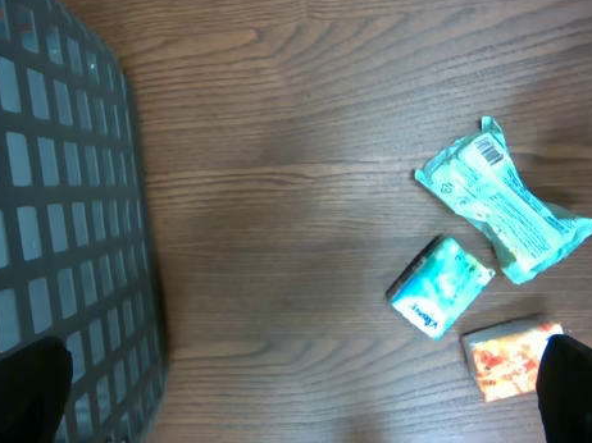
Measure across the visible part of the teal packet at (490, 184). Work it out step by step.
True span ≈ 12.1 cm
Edges: (453, 144), (560, 258)
Span in the image = √((560 - 453)² + (258 - 144)²) = 156 px
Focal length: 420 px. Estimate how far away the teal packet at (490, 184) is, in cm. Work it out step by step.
Distance from the camera = focal length × true span / span in the image = 420 × 12.1 / 156 = 32.6 cm
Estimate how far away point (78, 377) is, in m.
0.09
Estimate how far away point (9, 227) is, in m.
0.18
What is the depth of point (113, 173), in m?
0.30
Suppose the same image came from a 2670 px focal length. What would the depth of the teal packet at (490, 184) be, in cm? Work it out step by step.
Distance from the camera = focal length × true span / span in the image = 2670 × 12.1 / 156 = 207.1 cm
